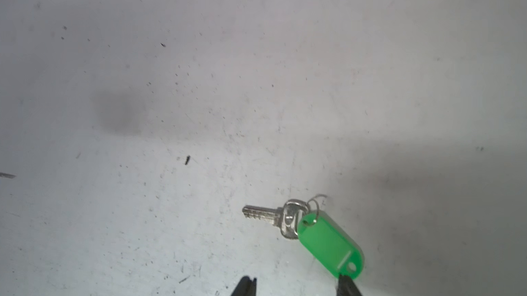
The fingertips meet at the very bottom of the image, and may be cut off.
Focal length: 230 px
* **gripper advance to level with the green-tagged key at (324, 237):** 54 mm
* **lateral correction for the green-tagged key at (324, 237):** right
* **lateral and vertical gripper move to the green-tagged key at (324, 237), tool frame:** 21 mm to the right / 29 mm down
